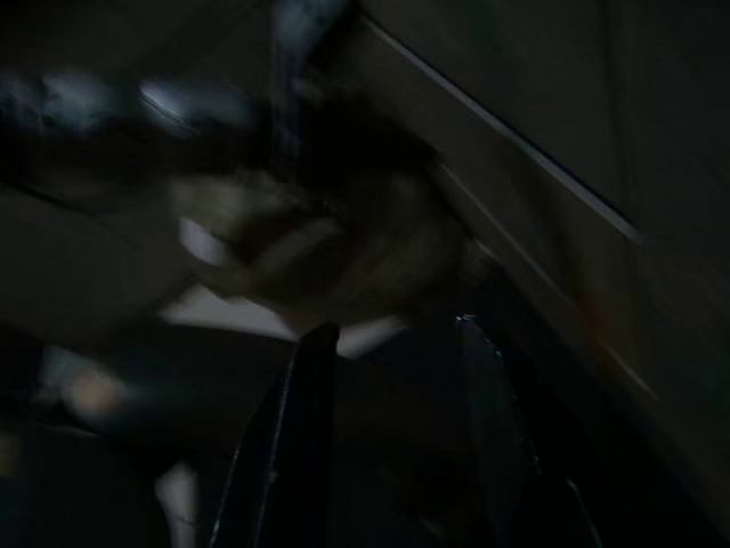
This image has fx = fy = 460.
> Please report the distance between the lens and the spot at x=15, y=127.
approx. 262 mm
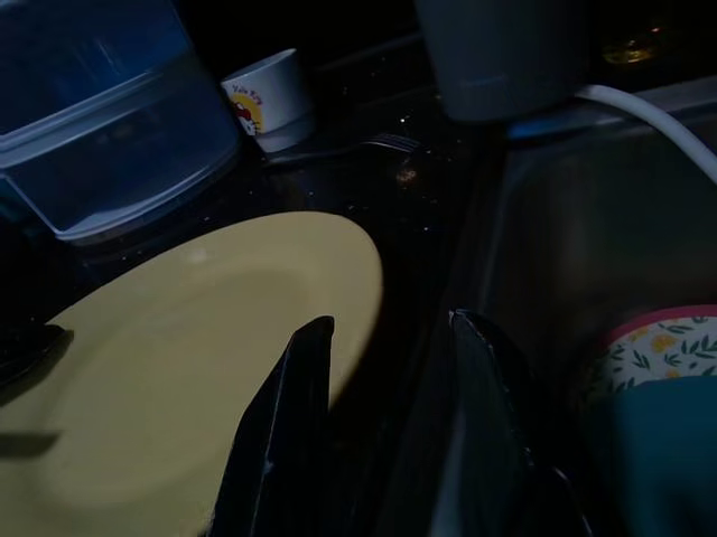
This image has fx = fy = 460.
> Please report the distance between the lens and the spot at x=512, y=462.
approx. 69 mm
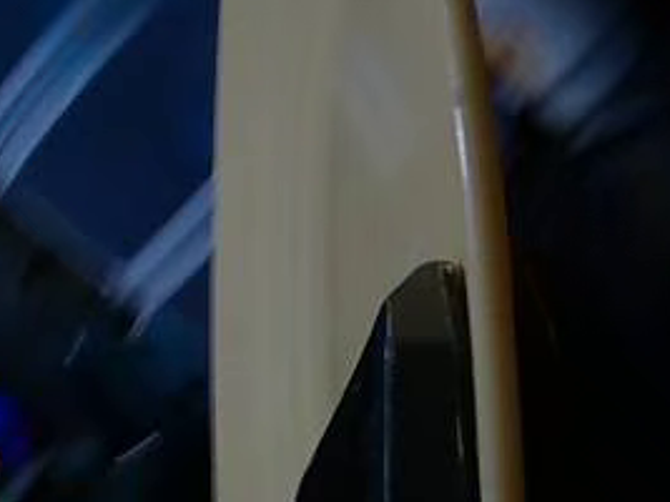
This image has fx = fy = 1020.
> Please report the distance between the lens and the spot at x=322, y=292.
approx. 206 mm
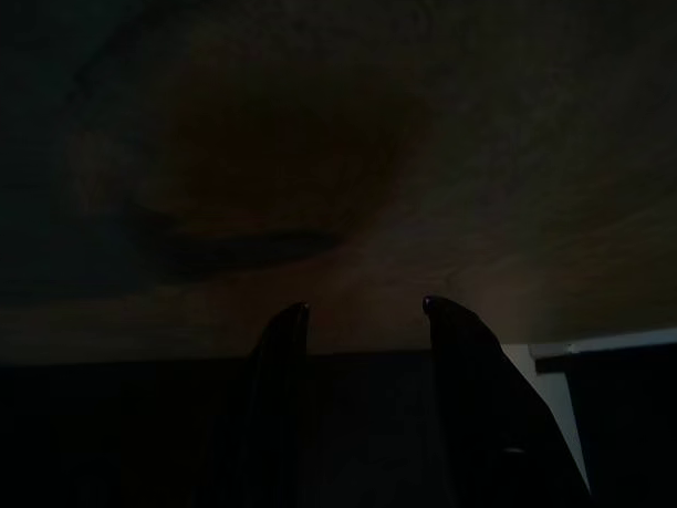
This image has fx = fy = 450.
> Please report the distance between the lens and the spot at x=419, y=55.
approx. 62 mm
